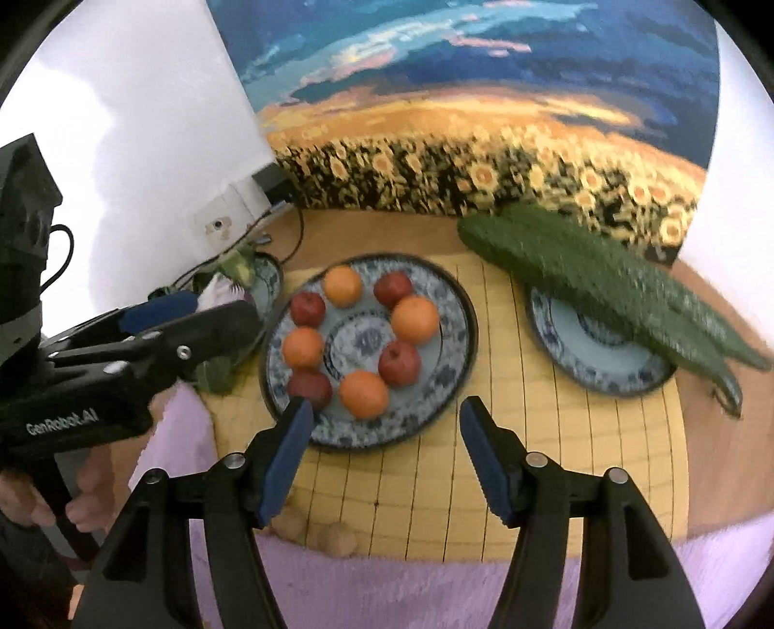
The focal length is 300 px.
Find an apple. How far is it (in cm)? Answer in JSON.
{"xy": [399, 361], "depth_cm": 18.9}
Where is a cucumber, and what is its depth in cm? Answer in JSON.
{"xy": [560, 269], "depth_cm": 17.5}
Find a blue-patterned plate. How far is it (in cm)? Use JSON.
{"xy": [356, 335], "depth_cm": 24.5}
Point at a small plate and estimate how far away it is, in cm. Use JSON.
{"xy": [598, 357], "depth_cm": 17.8}
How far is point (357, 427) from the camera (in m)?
0.195
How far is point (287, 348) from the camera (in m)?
0.216
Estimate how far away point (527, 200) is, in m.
0.249
